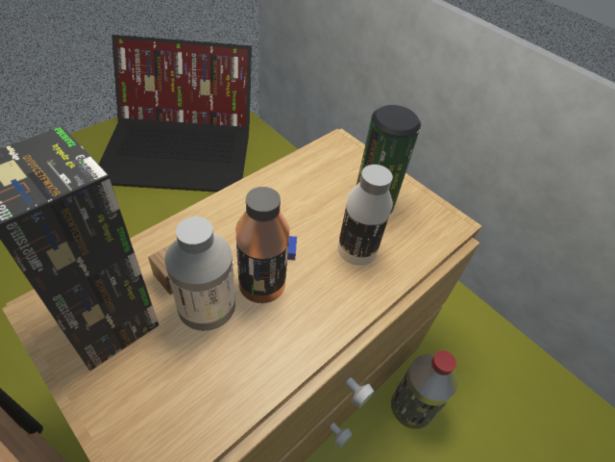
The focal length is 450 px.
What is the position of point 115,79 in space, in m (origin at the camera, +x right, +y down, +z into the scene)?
(-0.463, -0.365, 1.090)

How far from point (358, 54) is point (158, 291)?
79.9 centimetres

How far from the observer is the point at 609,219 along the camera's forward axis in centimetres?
78.5

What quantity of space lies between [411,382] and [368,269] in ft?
0.73

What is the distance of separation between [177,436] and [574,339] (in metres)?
0.89

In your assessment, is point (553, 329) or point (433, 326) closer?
point (433, 326)

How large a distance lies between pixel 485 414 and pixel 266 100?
109.1cm

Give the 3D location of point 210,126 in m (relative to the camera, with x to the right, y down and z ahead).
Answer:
(-0.243, -0.263, 1.137)

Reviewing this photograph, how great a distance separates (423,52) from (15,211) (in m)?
0.84

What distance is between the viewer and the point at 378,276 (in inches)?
19.88

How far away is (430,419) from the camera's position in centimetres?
68.0

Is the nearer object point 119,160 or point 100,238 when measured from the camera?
point 100,238

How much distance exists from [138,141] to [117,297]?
79.9cm

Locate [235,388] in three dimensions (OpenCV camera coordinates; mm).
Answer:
(-65, 143, 410)

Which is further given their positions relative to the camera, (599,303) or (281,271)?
(599,303)

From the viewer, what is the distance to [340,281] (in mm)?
496

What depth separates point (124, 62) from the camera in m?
1.08

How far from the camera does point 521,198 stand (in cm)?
90.0

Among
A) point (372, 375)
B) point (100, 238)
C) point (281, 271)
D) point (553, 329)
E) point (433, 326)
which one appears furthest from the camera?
point (553, 329)

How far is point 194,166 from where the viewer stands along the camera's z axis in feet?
3.41

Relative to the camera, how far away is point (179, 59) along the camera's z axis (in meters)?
1.08

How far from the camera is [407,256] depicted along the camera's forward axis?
1.730 feet

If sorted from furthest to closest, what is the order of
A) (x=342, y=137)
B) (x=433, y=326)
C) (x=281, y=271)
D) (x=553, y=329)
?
(x=553, y=329)
(x=433, y=326)
(x=342, y=137)
(x=281, y=271)
